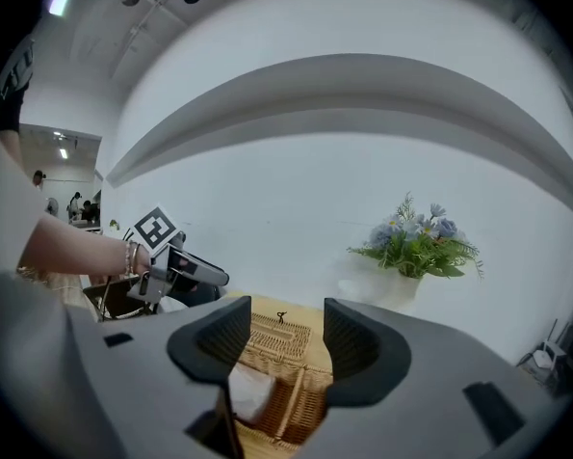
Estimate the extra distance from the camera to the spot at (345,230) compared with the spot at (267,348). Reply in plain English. Along the viewing axis, the spot at (345,230) lies beyond the spot at (267,348) by 0.194 m.
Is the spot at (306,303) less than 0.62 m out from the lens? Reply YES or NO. YES.
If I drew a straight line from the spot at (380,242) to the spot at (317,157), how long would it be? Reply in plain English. As the crow flies, the spot at (380,242) to the spot at (317,157) is 0.304 m.
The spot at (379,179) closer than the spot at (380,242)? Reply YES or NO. NO.
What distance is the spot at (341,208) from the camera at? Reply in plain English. In this image, the depth of the spot at (341,208) is roughly 0.401 m.
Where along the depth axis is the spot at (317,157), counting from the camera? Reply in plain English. The estimated depth of the spot at (317,157) from the camera is 0.411 m.
